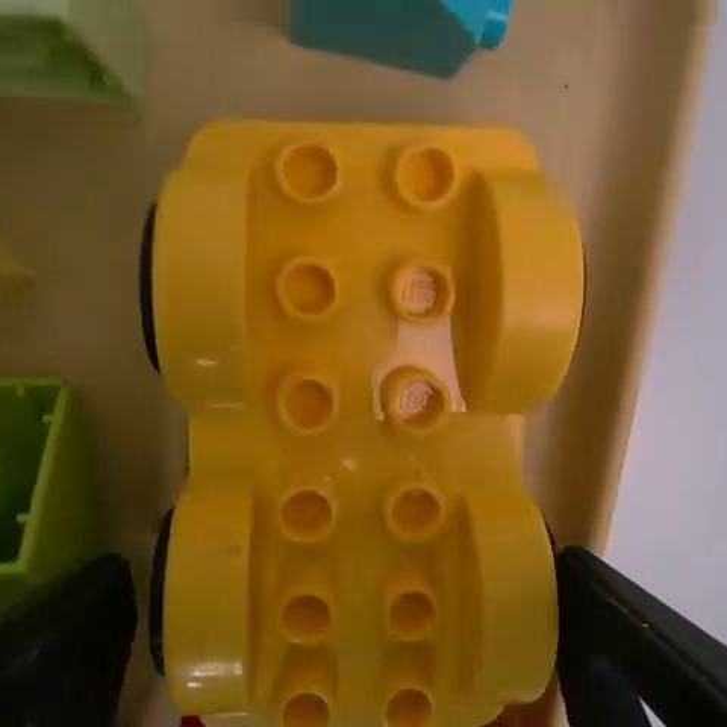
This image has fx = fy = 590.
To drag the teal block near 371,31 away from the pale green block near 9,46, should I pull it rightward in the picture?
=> yes
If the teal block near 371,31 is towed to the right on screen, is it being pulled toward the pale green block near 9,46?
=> no
